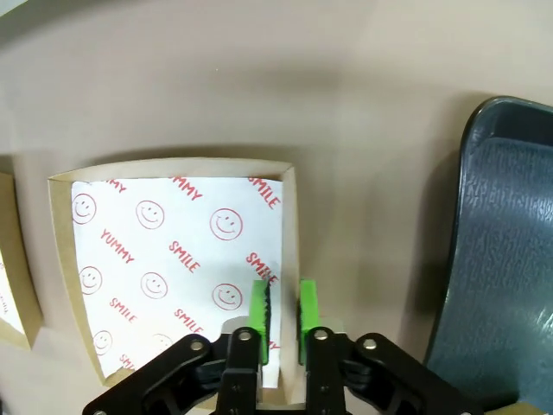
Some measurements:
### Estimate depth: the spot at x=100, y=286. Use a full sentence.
The spot at x=100, y=286 has a depth from the camera of 166 millimeters.

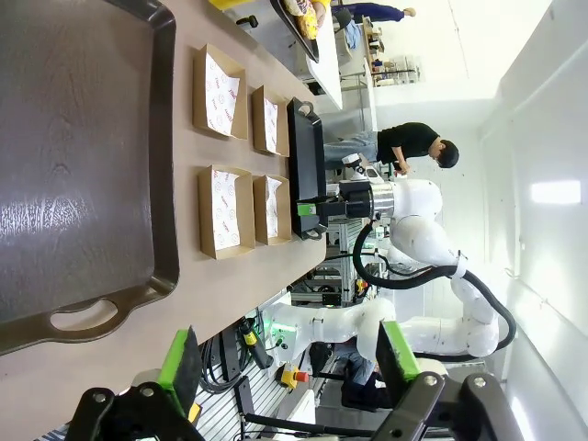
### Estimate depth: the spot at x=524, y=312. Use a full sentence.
The spot at x=524, y=312 has a depth from the camera of 2911 millimeters.

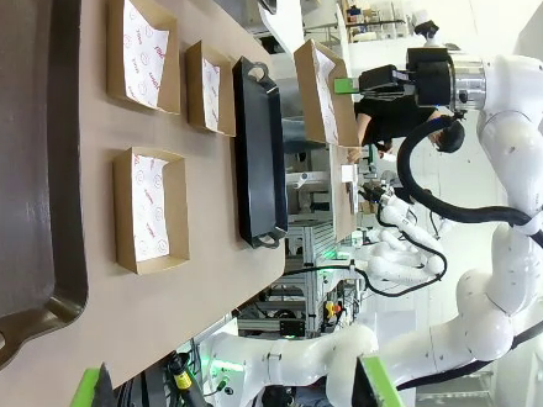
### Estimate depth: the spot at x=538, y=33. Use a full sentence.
The spot at x=538, y=33 has a depth from the camera of 2887 millimeters.

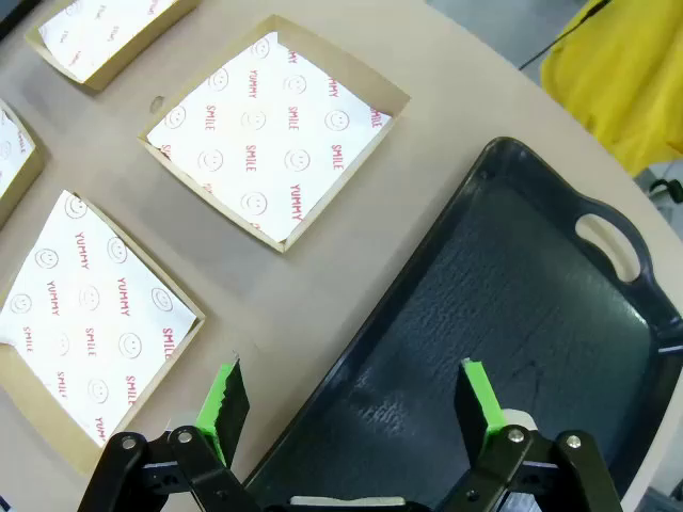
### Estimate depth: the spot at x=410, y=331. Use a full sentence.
The spot at x=410, y=331 has a depth from the camera of 252 millimeters.

